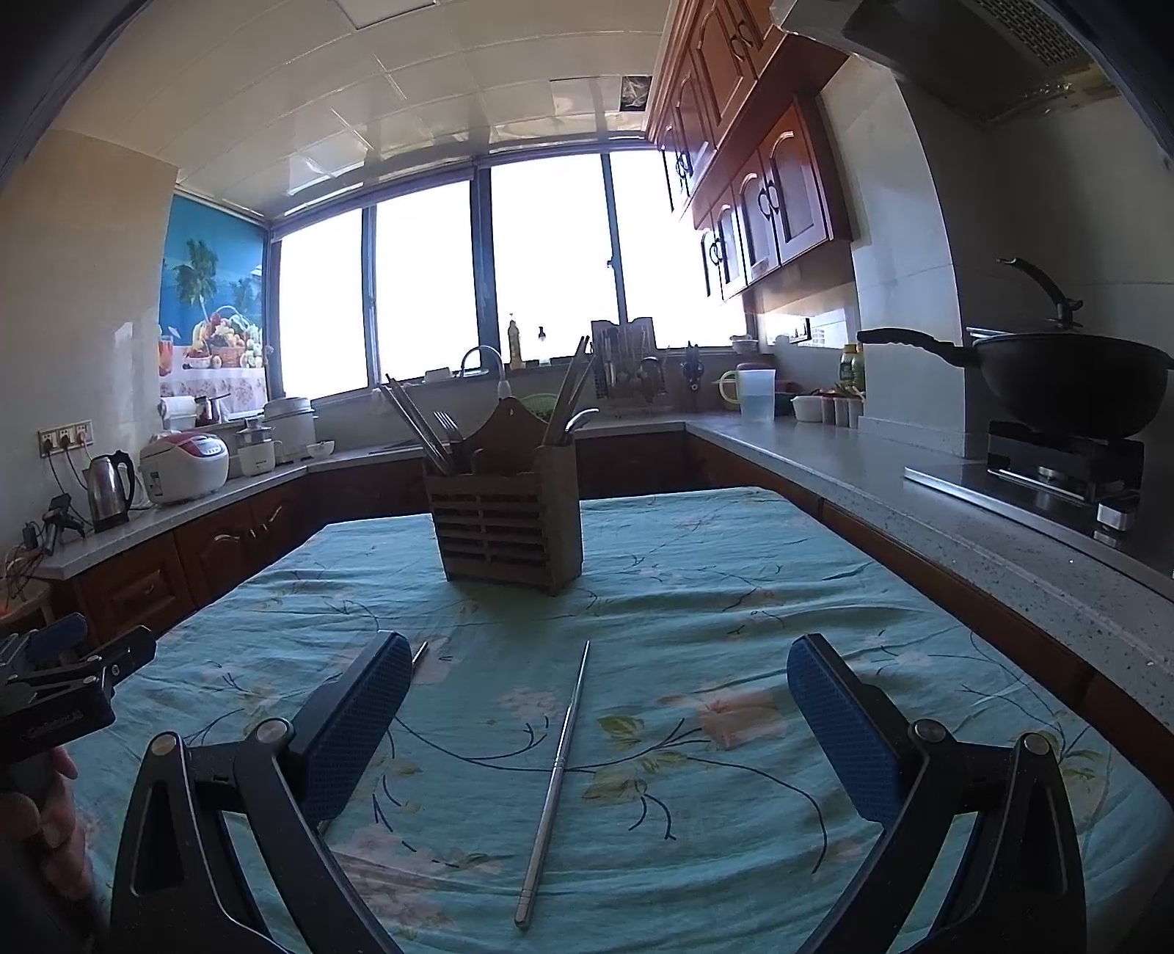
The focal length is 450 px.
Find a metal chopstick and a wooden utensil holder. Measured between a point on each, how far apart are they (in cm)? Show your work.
Metal chopstick: pixel (552, 789), depth ≈ 18.9 cm
Wooden utensil holder: pixel (503, 528), depth ≈ 42.3 cm
Gap across the image ≈ 13.4 cm
Depth gap = 42.3 − 18.9 = 23.4 cm
Straight-line distance = √(gap across the image² + depth gap²) = √(13.4² + 23.4²) = 27.0 cm
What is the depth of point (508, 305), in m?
2.055
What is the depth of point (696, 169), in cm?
132.3
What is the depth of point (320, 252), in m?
1.884
